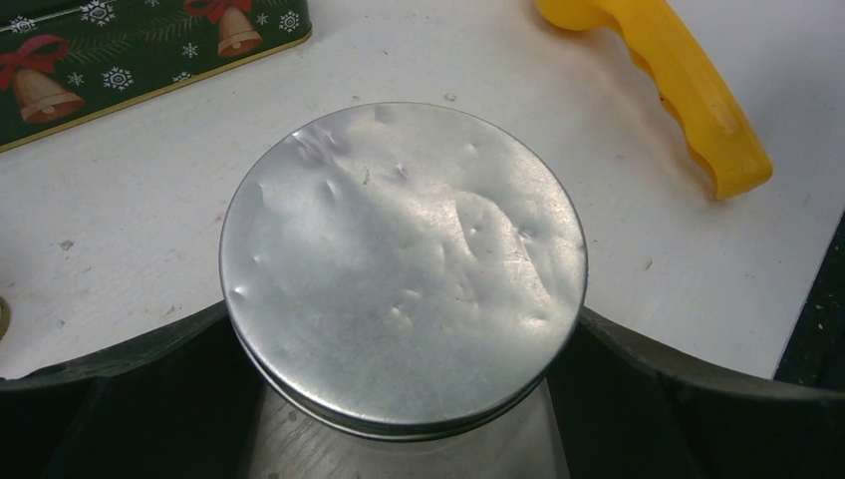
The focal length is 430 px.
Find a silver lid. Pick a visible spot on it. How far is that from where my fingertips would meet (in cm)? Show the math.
Where the fingertips would meet: pixel (405, 294), depth: about 14.9 cm
Silver lid: pixel (403, 253), depth: about 9.5 cm
Ahead = object depth - fingertip depth = 9.5 - 14.9 = -5.4 cm
Right of the fingertips: about 0.1 cm
Down from the fingertips: about -1.5 cm
Distance = sqrt(ahead^2 + right^2 + down^2) = sqrt((-5.4)^2 + 0.1^2 + (-1.5)^2) = 5.6 cm
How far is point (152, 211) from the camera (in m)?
0.17
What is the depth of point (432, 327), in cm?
8.8
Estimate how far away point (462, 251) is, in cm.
9.6
